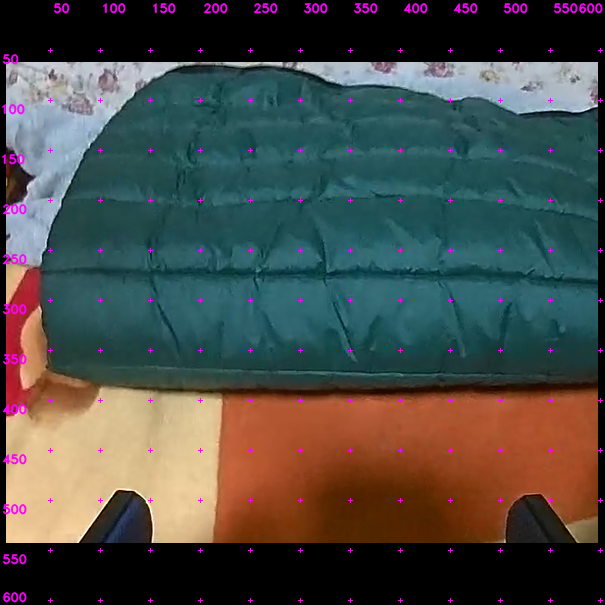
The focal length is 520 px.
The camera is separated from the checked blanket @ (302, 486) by 8.9in.
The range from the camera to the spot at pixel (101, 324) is 8.8in.
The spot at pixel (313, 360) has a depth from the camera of 8.9in.
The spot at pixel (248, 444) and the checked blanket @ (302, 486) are 1.3in apart.
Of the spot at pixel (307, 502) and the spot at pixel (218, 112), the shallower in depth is the spot at pixel (307, 502).
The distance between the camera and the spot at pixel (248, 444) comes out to 9.5in.
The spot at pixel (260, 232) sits 9.1in from the camera.
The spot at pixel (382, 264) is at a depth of 8.6in.
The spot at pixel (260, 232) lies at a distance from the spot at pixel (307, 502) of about 4.8in.
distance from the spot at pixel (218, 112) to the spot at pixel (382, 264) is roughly 6.9in
